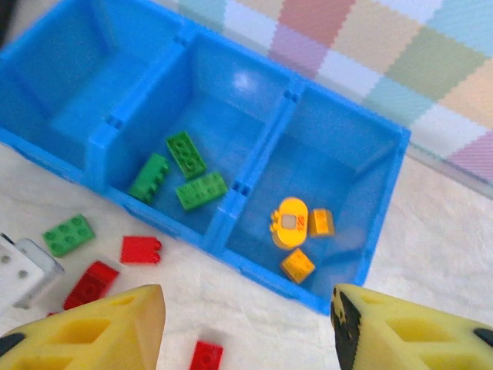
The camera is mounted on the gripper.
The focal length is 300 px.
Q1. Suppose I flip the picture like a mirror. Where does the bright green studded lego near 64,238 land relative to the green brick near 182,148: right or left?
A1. right

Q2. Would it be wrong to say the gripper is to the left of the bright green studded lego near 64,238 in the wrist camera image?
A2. yes

